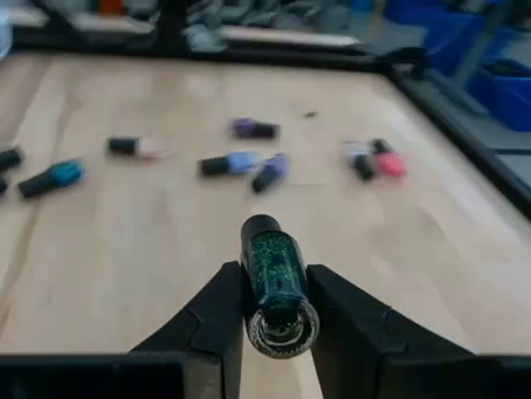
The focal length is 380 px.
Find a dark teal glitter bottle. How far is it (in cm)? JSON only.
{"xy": [281, 311], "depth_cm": 8.4}
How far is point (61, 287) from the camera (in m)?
0.27
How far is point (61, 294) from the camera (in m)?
0.27
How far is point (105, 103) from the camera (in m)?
0.47
